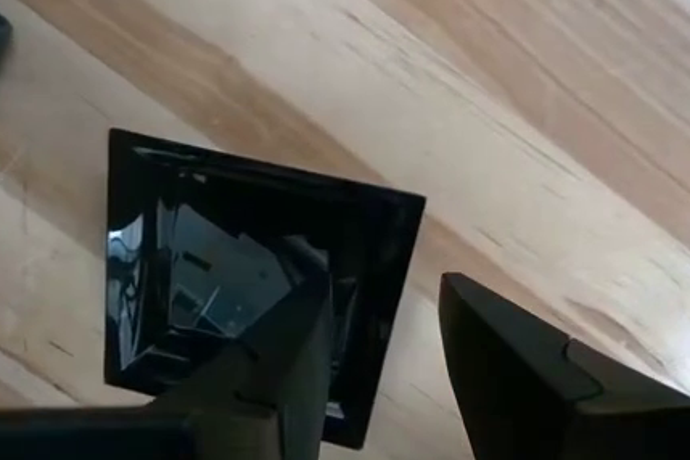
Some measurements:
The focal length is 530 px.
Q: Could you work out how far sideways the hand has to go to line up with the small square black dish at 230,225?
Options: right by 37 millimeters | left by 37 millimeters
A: left by 37 millimeters
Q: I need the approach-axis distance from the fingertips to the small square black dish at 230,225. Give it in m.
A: 0.017 meters
